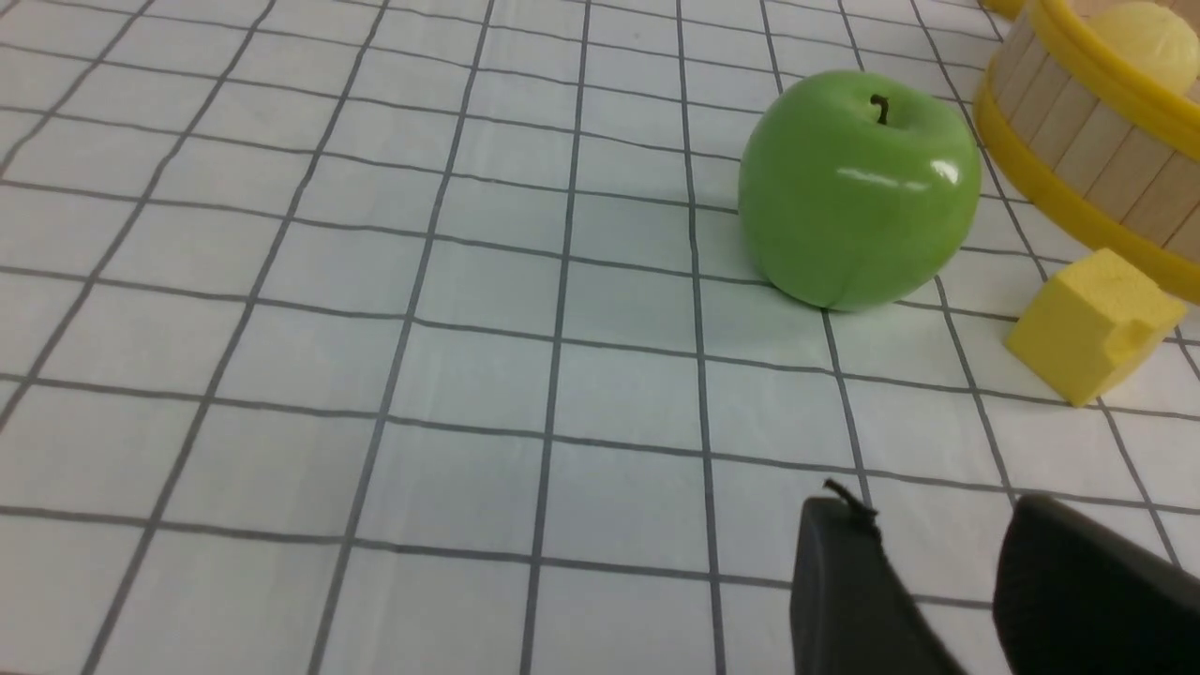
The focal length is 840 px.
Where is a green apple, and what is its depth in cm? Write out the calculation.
Location: (860, 157)
Opposite edges: (810, 304), (899, 83)
Span in the image = sqrt((899 - 810)**2 + (304 - 83)**2) = 238 px
Actual span ~ 7.8 cm
Distance = focal length * actual span / span in the image = 840 * 7.8 / 238 = 27.5 cm
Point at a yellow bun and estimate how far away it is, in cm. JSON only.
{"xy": [1151, 38], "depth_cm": 37.6}
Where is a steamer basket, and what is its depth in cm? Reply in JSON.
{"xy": [1089, 132], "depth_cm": 35.1}
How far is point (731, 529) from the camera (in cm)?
24.2
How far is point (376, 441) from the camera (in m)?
0.242
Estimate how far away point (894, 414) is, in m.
0.283
